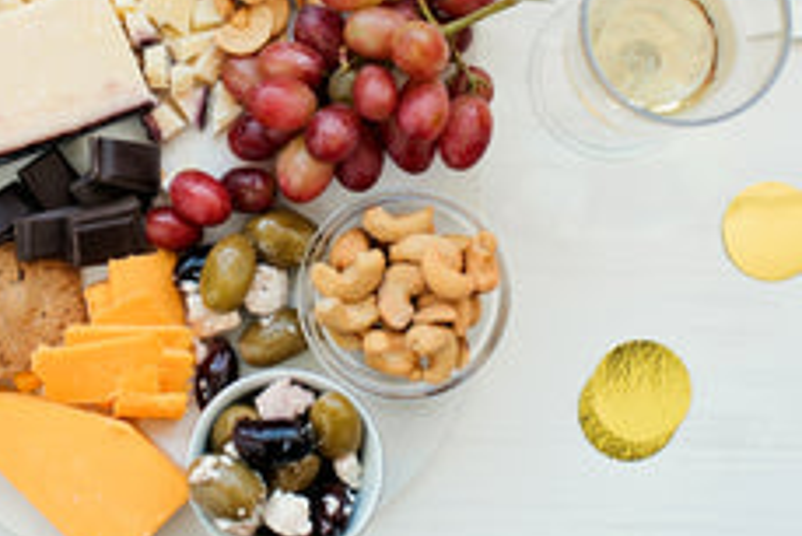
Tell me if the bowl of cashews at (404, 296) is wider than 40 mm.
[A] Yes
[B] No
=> A
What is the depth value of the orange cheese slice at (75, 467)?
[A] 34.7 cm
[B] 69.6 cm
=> B
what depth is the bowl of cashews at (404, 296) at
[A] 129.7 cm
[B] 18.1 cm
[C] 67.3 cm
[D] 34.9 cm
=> C
